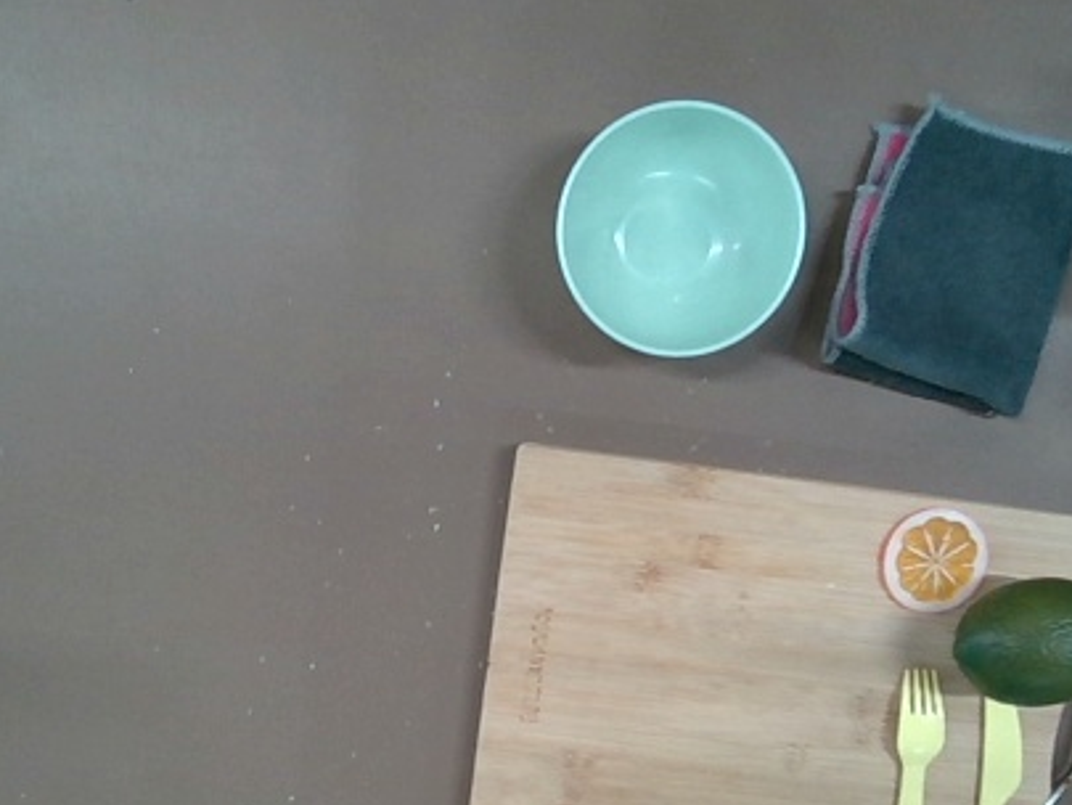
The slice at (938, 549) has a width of 5.6cm.
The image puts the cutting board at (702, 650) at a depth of 56.9cm.
